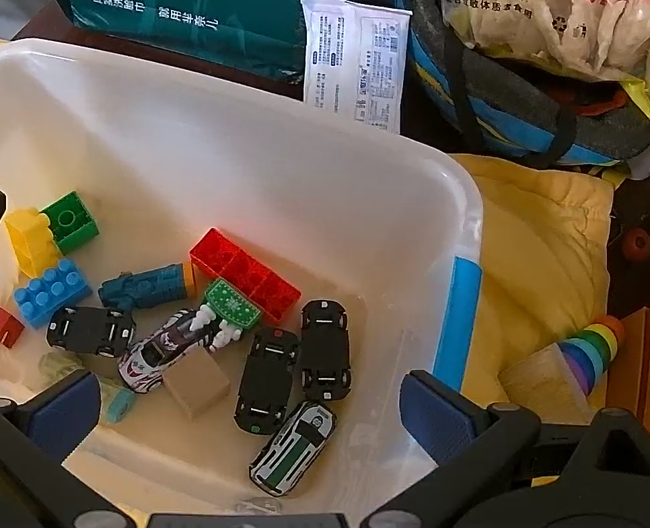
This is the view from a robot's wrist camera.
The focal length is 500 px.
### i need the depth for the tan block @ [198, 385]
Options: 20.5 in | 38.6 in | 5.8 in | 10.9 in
10.9 in

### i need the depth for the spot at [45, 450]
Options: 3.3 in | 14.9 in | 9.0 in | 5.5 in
3.3 in

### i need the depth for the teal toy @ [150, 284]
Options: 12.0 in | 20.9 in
12.0 in

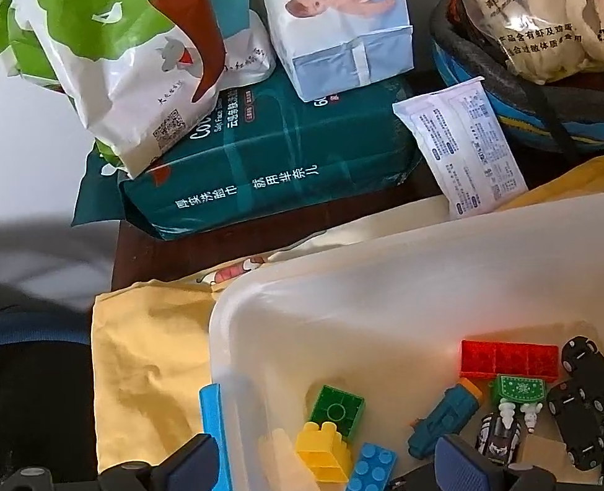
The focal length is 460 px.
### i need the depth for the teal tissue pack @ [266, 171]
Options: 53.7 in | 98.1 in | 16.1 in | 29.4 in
16.1 in

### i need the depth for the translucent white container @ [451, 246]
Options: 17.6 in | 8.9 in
8.9 in

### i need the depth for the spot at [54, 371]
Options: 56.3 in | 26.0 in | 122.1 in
26.0 in

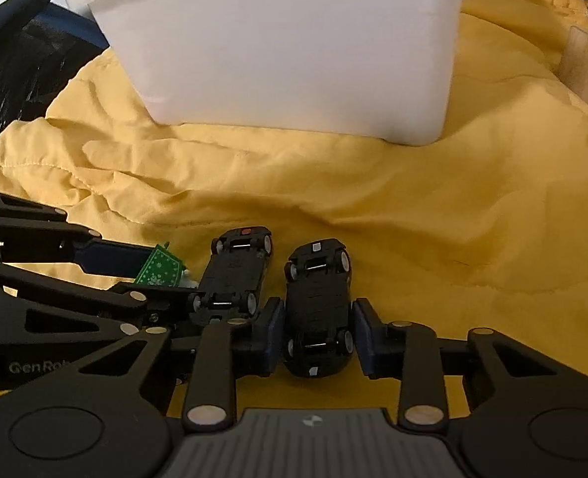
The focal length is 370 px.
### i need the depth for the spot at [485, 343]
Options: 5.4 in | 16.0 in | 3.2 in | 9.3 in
3.2 in

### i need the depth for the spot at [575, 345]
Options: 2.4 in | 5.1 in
5.1 in

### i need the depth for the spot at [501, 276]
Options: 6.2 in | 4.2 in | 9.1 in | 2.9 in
6.2 in

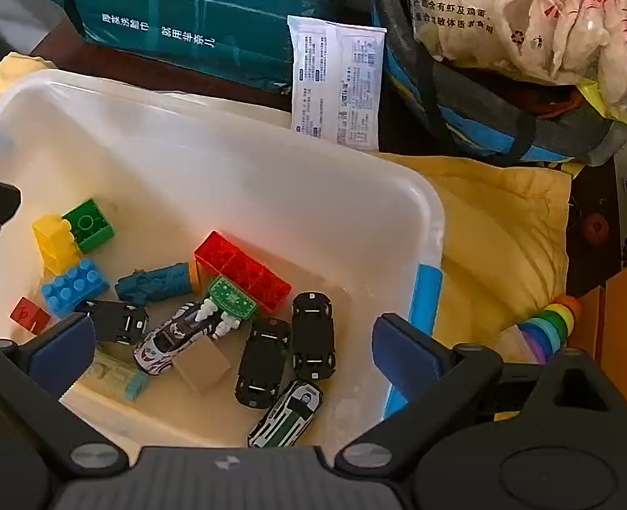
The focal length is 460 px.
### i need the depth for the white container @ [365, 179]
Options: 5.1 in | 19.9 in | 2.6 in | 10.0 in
10.0 in

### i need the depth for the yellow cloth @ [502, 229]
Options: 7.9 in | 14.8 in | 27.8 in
14.8 in

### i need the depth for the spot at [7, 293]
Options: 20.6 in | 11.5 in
11.5 in

